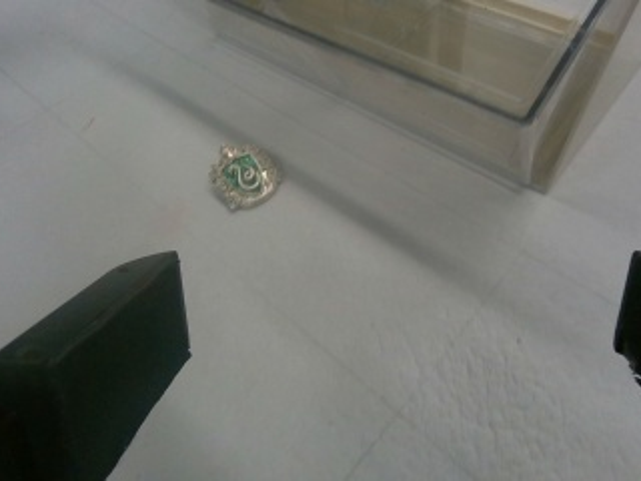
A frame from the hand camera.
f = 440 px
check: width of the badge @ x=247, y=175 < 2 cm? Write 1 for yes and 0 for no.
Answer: 0
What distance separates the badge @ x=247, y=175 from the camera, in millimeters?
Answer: 231 mm.
